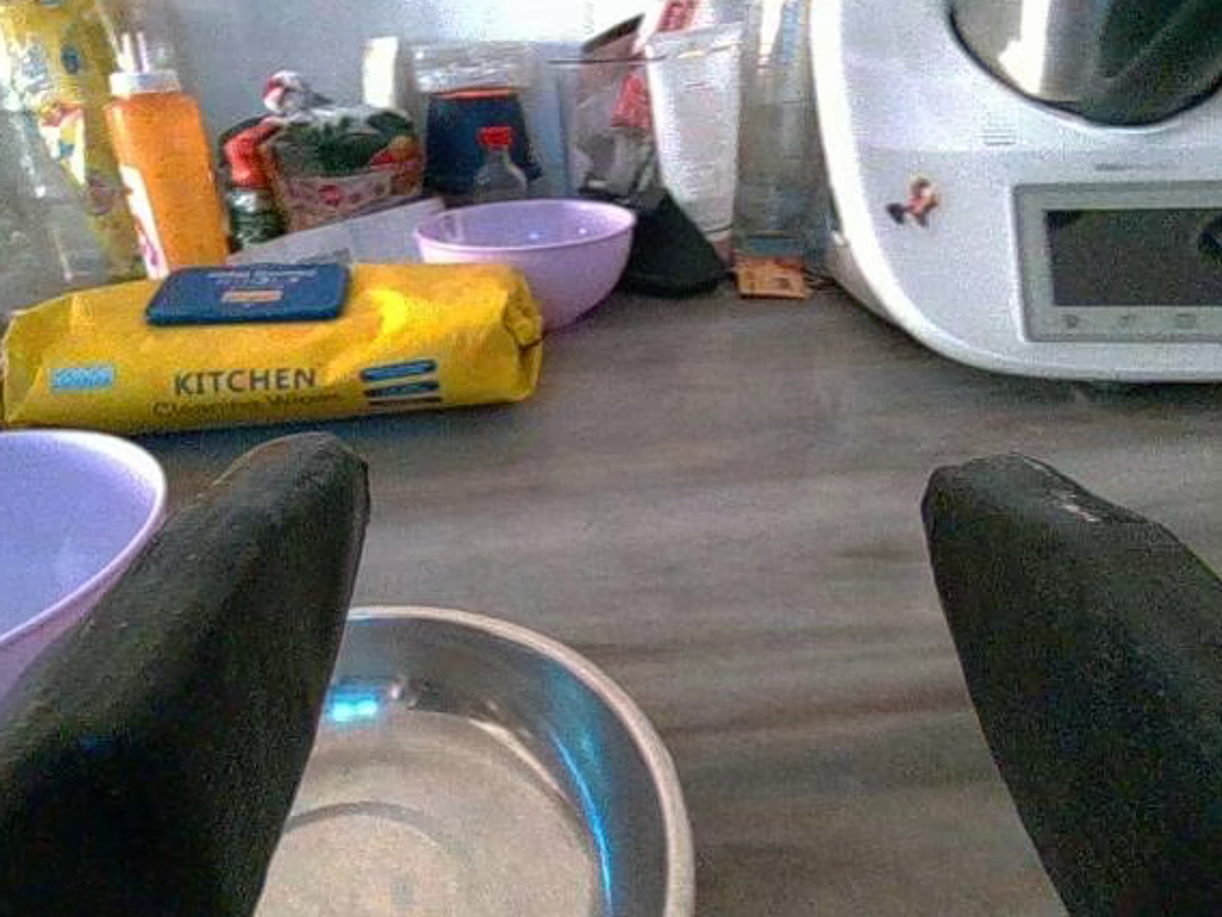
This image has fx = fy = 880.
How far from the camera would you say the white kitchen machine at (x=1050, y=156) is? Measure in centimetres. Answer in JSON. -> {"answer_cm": 42}
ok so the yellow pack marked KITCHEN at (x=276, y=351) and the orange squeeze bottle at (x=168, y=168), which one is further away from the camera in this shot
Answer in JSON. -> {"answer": "orange squeeze bottle"}
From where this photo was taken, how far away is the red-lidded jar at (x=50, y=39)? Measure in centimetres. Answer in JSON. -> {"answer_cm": 60}
